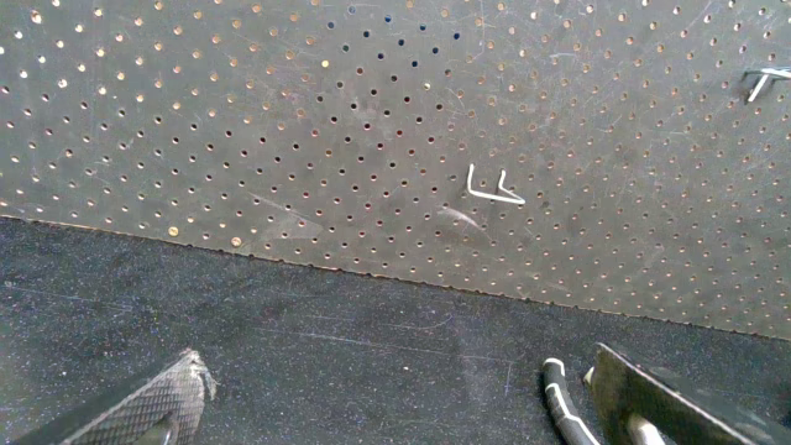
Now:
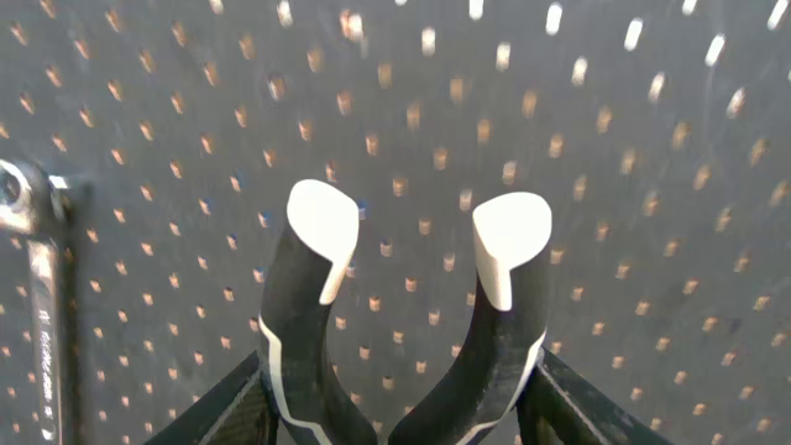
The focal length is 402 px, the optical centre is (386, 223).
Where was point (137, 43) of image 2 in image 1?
out of view
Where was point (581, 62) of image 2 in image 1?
out of view
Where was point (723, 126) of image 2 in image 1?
out of view
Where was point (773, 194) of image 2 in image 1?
out of view
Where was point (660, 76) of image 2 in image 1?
out of view
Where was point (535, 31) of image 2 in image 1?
out of view
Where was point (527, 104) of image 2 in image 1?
out of view
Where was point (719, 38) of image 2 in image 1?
out of view
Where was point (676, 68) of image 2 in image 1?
out of view
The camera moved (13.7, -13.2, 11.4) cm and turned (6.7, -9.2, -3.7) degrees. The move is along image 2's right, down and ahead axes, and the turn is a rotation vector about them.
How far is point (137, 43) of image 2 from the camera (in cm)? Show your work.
Match in image 1: out of view, so can't triangulate
Depth ≈ 16.7 cm
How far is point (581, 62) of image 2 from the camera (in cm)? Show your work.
Match in image 1: out of view, so can't triangulate
Depth ≈ 14.5 cm
